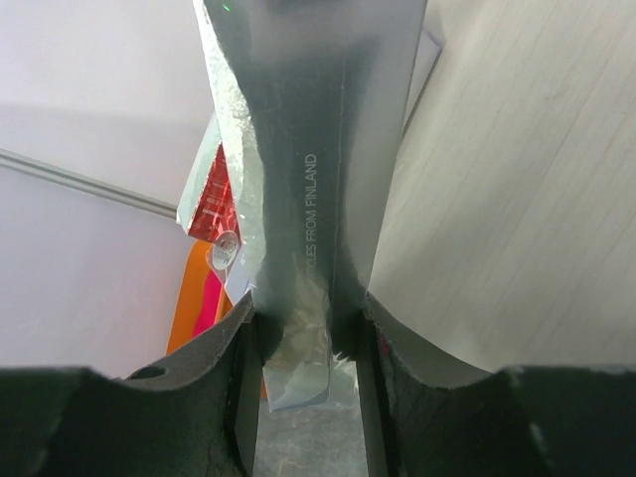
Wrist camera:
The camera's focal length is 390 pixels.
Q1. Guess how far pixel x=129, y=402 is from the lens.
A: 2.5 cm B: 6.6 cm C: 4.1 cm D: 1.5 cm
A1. C: 4.1 cm

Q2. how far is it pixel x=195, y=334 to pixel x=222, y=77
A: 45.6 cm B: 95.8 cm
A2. B: 95.8 cm

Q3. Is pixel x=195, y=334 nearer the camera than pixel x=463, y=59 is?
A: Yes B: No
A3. B: No

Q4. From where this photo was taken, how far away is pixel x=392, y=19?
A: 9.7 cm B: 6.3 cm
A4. B: 6.3 cm

